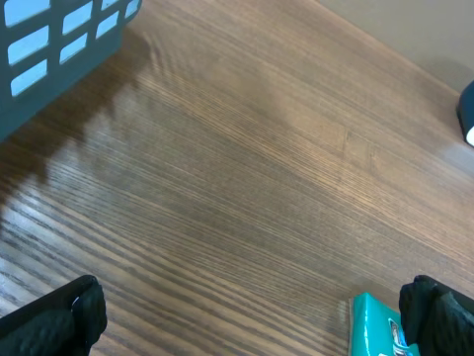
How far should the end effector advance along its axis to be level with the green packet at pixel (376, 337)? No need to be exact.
about 3 in
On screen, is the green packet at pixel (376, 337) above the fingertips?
no
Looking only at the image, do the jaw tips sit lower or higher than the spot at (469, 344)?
higher
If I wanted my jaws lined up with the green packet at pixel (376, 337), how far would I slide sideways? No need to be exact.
3 in right
